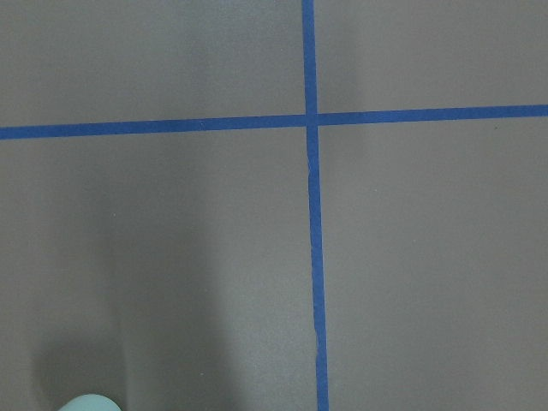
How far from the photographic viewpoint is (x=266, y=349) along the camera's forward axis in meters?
0.346

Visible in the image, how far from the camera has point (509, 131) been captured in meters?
0.345

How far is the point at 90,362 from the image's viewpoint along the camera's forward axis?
1.111 ft

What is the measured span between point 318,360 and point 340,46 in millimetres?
271

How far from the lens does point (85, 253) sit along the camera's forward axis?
33.4 cm

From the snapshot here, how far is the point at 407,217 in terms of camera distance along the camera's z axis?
346mm

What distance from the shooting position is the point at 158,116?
33.0 cm

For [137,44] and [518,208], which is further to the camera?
[518,208]

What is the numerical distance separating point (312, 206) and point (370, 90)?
0.111 metres

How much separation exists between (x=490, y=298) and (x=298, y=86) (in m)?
0.254

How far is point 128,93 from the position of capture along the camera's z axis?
32.8 centimetres

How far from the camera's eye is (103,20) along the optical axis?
0.324 m

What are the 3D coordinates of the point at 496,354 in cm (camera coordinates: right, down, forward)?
(20.1, 13.6, 35.6)

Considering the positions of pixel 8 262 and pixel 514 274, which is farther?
pixel 514 274

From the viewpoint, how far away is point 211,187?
336 mm

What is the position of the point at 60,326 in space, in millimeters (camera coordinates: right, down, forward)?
(-182, 105, 336)

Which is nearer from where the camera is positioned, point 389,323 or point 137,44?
point 137,44

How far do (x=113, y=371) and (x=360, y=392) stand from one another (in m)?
0.217

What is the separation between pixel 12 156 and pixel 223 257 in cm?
19.4

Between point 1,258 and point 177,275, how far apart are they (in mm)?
148

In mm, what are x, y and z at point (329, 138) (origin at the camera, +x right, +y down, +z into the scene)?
(47, -56, 338)
